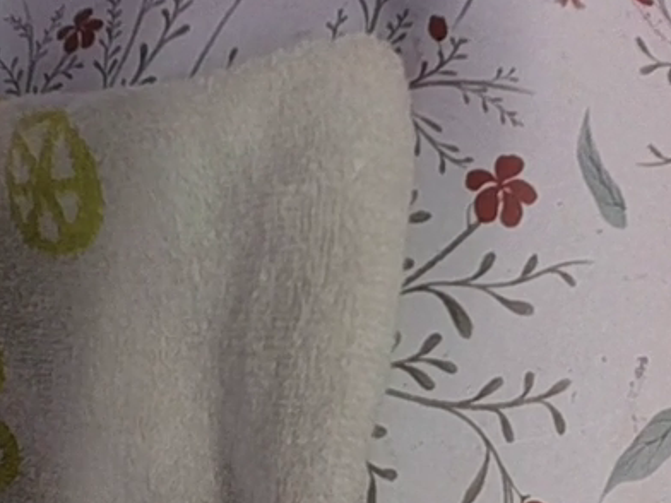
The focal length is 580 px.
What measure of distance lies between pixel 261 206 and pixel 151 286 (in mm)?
28

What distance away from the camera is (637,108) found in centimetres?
14.4

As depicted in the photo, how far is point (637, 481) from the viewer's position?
4.76 inches

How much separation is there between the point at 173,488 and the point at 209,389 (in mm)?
22

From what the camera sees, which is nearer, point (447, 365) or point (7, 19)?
point (447, 365)

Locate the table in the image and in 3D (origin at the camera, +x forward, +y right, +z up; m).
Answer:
(579,84), at (0.145, 0.066, 0.046)

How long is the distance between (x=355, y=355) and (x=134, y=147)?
62mm

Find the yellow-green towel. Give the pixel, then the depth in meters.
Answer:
(134,341), 0.110 meters

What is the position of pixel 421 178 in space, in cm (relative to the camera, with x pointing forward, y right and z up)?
(13.8, 2.1, 1.7)

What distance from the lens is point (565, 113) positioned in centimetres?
14.3

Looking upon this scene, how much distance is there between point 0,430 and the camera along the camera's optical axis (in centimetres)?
11.0

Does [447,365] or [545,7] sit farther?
[545,7]

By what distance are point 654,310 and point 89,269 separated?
13.2 cm

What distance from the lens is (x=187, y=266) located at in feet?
0.36

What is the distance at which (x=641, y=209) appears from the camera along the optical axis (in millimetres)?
137

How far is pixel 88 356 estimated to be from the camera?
0.11 metres

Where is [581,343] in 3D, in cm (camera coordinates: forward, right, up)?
(12.9, 5.8, -2.1)

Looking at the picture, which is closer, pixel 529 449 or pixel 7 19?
pixel 529 449

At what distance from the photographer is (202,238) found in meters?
0.11
